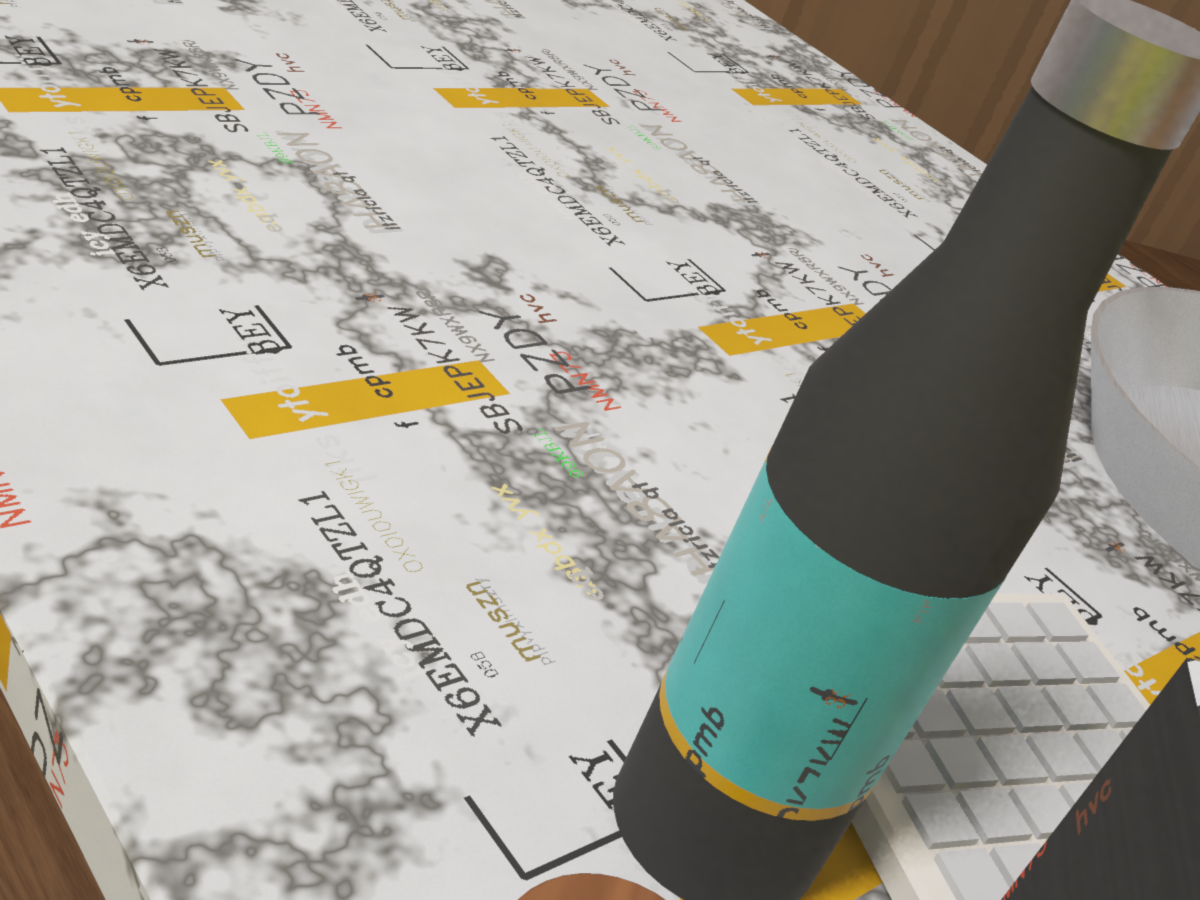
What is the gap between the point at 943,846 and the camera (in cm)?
37.7

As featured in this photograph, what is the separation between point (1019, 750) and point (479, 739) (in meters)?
0.164

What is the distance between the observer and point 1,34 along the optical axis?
24.55 inches

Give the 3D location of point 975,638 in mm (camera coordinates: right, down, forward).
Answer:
(124, 62, 455)

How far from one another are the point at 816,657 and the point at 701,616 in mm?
37

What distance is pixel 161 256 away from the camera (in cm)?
51.9

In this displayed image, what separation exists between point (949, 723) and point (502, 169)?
1.210 feet

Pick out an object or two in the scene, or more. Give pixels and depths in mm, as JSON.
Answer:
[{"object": "bottle", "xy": [903, 484], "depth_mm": 278}]

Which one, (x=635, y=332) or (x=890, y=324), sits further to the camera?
(x=635, y=332)

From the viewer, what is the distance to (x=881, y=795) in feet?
1.268

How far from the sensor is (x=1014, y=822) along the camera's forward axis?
0.390m

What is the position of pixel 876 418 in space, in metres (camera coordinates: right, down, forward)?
(0.056, -0.006, 0.280)

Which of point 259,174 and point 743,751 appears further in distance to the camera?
point 259,174

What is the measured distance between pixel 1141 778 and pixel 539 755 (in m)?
0.216

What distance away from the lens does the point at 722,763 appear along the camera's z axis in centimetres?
33.0

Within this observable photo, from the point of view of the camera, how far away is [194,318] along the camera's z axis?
1.619 feet

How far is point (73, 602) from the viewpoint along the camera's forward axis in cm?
37.2

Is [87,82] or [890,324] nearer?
[890,324]
